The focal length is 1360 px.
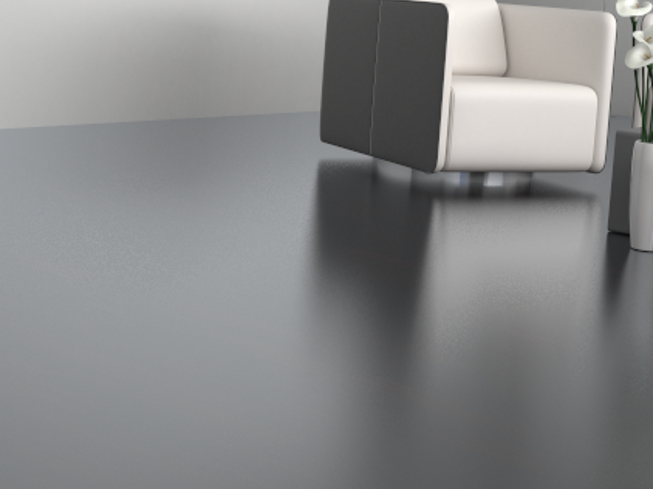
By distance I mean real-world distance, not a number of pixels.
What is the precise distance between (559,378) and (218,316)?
0.70 m

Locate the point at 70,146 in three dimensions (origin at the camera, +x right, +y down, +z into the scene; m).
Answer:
(-1.00, -0.38, 5.28)

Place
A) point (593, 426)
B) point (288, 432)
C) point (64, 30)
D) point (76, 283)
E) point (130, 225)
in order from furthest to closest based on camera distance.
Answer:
1. point (64, 30)
2. point (130, 225)
3. point (76, 283)
4. point (593, 426)
5. point (288, 432)

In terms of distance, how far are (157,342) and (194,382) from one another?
0.25 metres

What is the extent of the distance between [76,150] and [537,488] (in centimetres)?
340

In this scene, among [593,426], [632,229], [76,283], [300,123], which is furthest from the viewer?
[300,123]

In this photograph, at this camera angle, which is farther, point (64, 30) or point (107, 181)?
point (64, 30)

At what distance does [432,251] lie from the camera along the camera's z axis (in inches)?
149

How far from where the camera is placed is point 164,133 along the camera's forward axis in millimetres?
5900

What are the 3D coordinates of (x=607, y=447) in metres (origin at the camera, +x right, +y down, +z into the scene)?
(0.44, 0.32, 2.30)

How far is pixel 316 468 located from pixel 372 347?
71 centimetres

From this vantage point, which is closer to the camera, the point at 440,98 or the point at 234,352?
the point at 234,352

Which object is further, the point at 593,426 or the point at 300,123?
the point at 300,123

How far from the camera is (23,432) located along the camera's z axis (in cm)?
210

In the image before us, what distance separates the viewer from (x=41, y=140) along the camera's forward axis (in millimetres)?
5395

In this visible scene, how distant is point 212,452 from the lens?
82.7 inches

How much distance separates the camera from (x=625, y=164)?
14.0 ft

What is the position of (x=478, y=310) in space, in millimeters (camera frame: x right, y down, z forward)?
(338, 142, 3159)

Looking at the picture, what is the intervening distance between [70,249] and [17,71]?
96.6 inches

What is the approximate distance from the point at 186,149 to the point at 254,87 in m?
1.55

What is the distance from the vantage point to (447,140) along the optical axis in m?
4.92

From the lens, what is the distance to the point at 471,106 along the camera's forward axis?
492cm

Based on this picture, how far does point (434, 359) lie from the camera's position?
2.72m
